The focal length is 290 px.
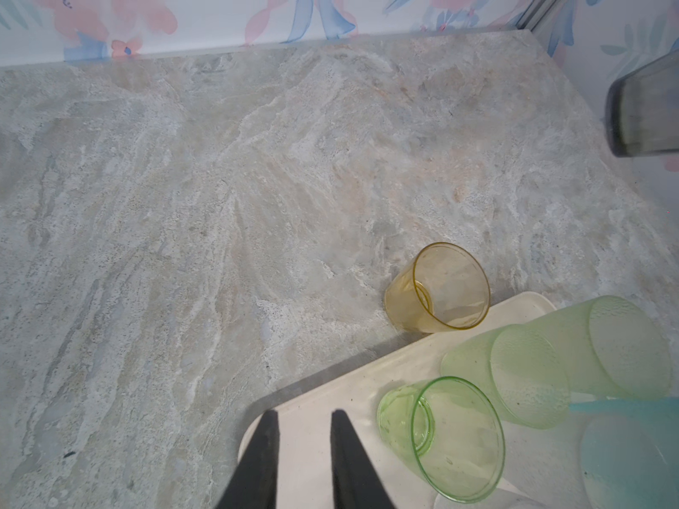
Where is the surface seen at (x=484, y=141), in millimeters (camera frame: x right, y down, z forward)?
(220, -163, 473)

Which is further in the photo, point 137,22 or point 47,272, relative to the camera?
point 137,22

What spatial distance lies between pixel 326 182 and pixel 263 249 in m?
0.118

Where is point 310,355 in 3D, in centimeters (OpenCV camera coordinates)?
(-3.0, 9.4, 27.9)

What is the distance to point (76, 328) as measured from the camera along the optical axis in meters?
0.226

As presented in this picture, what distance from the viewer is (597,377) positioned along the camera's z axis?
248mm

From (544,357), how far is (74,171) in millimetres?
476

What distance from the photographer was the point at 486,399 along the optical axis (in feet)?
0.736

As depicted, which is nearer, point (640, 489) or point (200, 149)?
point (640, 489)

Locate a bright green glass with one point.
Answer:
(442, 440)

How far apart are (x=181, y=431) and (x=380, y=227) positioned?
0.283m

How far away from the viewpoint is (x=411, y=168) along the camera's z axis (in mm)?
409

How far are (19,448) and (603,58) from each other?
3.184 feet

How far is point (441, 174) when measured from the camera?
42.1 cm

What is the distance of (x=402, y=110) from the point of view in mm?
448

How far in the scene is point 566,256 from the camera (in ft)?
1.410

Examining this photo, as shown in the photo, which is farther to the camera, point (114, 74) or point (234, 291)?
point (114, 74)

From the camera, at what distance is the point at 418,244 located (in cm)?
36.6
